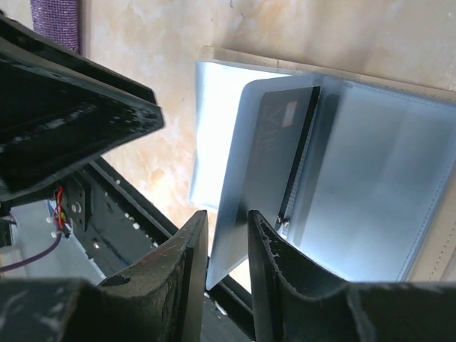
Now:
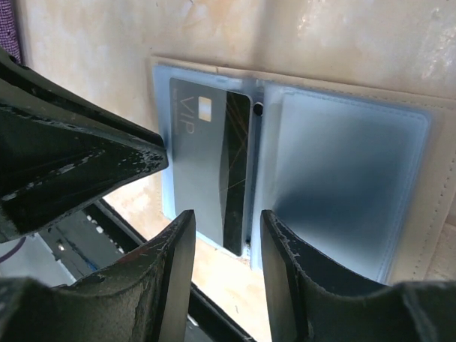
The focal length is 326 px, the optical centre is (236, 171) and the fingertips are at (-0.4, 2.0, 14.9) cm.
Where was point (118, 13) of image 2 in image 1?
[175, 28]
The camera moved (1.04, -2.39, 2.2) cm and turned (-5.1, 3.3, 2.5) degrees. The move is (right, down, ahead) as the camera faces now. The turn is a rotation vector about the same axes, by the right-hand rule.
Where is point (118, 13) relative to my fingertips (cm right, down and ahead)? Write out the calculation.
Match in image 1: (175, 28)
Lens distortion: small
Without the rotation = (175, 28) rotated by (5.1, -3.3, -2.5) degrees = (145, -7)
Shift in x = 145 - 118 = 27 px
Pixels from centre = 145 - 236 = -91 px
Depth = (focal length * move right - pixels from centre * move ahead) / shift = (326 * 1.04 - (-91) * 2.2) / 27 = (339.04 - (-200.2)) / 27 = 539.24 / 27 = 20.0 cm
Right of the camera ≈ -7.4 cm
Down from the camera ≈ -9.8 cm
From the fingertips = (right, down, depth) - fingertips = (-7.4, -9.8, 20.0) - (-0.4, 2.0, 14.9) = (-7.0, -11.8, 5.1) cm
Between the fingers? no
